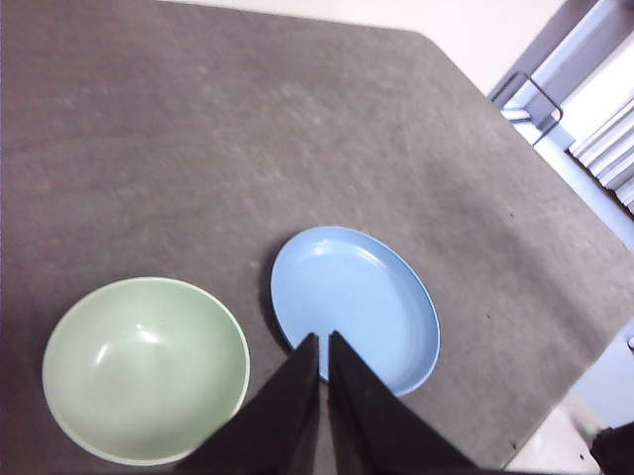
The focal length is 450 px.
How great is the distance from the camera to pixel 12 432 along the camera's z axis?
0.30 m

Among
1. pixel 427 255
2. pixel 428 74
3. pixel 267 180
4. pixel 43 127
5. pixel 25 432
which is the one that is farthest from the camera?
pixel 428 74

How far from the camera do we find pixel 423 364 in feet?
1.54

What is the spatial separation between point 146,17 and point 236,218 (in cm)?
36.9

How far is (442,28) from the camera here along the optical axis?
118.9cm

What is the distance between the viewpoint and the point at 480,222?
0.72 m

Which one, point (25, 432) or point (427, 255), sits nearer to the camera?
point (25, 432)

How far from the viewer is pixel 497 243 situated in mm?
706

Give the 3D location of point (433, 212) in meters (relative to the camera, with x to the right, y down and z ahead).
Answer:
(0.165, -0.039, 0.681)

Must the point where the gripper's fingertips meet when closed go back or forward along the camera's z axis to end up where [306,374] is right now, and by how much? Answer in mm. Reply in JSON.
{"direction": "back", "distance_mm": 27}

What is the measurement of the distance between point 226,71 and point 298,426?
0.66 m

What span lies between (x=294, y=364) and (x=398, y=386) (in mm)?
368

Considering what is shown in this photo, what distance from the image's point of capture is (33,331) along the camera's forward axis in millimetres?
348

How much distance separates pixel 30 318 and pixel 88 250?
0.246ft

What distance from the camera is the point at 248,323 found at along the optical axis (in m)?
0.43

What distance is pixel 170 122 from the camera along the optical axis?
547 millimetres

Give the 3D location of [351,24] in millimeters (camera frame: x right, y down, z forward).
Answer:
(57, -461, 971)

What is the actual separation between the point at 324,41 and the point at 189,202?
1.731ft

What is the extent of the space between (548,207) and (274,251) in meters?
0.61

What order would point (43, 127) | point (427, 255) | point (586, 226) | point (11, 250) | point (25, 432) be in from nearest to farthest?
point (25, 432), point (11, 250), point (43, 127), point (427, 255), point (586, 226)

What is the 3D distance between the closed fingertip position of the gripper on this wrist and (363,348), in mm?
352

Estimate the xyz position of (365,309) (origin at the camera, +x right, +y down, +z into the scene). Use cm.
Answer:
(4.5, 7.9, 49.6)

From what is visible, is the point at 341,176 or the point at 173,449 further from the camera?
the point at 341,176

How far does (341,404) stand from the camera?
0.312 ft

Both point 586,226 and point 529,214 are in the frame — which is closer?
point 529,214

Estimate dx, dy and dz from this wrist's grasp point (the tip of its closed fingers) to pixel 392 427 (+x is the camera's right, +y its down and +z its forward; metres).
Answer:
(0.011, 0.002, -0.047)

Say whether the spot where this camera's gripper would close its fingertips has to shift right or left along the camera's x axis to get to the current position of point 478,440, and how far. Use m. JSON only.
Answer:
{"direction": "right", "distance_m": 0.158}
